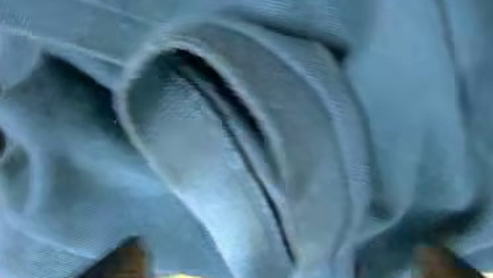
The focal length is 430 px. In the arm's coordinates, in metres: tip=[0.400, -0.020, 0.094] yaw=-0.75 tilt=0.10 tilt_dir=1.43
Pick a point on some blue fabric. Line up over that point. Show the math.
Blue fabric: pixel (263, 92)
Going straight down, the gripper lands at: (293, 141)
Offset right in the picture ≈ -0.010 m
Offset up in the picture ≈ 0.018 m
Picture right, in the arm's axes = (cos(yaw), sin(yaw)) = (cos(-0.75), sin(-0.75)) = (0.732, -0.682)
Picture up, in the arm's axes = (-sin(yaw), cos(yaw)) = (0.682, 0.732)
Move = offset right × picture right + offset up × picture up = -0.010 × (0.732, -0.682) + 0.018 × (0.682, 0.732) = (0.005, 0.020) m
New position = tip + move = (0.400, -0.020) + (0.005, 0.020) = (0.405, 0.000) m
Length of the move = √(0.005² + 0.020²) = 0.021 m
Lined up already (within 0.02 m)? 0.021 ≥ 0.02, so no
